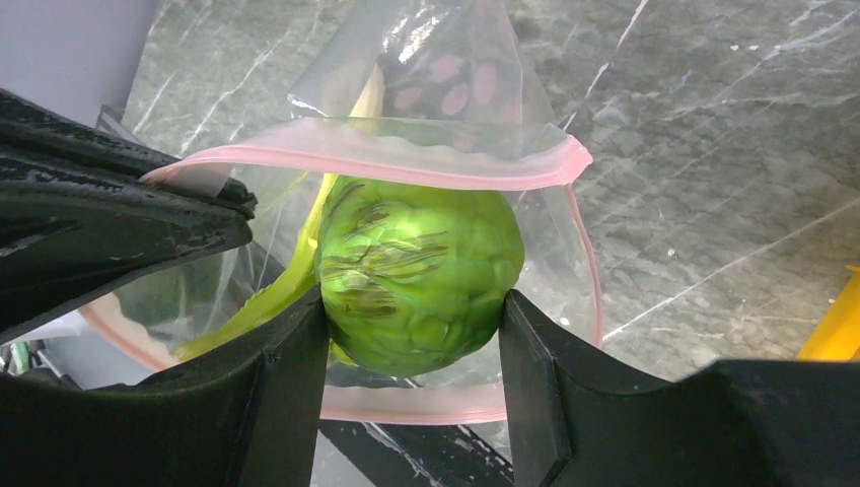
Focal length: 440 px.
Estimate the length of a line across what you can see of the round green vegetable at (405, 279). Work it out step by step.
Physical span ≈ 5.4 cm
Endpoints: (316, 270), (508, 290)
Span in pixels = √((508 - 316)² + (290 - 270)²) = 193 px
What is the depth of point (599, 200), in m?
0.34
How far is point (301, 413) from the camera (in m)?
0.10
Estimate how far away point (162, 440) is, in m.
0.05
